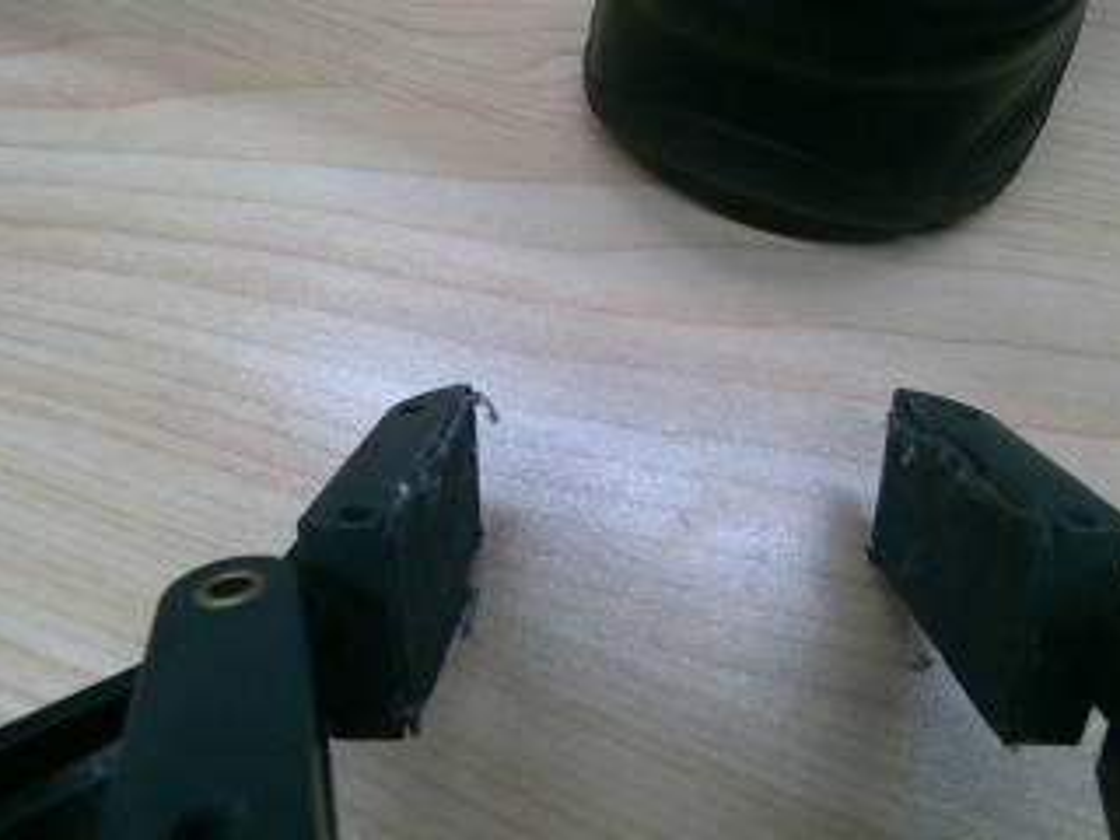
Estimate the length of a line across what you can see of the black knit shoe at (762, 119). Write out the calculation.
True size ≈ 7.8 cm
Edge pixels: (603, 119), (1044, 119)
Size in the image = 1044 − 603 = 441 px
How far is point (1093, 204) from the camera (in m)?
0.141
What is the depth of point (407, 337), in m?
0.124
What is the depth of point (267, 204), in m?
0.138
